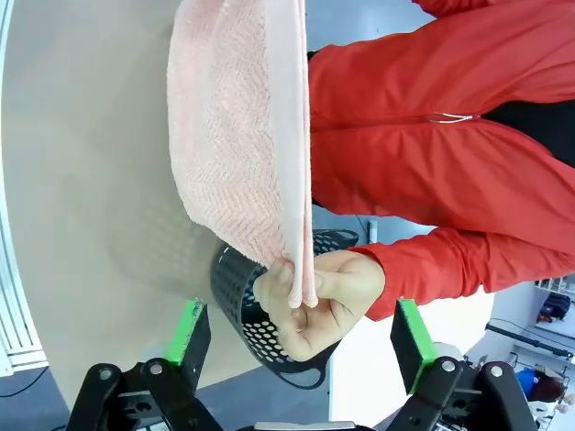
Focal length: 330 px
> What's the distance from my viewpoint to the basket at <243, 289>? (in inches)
18.6 inches
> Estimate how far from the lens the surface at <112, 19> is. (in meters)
0.463 meters
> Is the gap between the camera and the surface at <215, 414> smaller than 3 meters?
yep
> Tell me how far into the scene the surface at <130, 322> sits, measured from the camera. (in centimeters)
55.7 centimeters
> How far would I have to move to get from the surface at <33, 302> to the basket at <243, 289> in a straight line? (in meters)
0.387 meters
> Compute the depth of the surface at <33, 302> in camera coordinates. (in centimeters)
44.8 centimeters
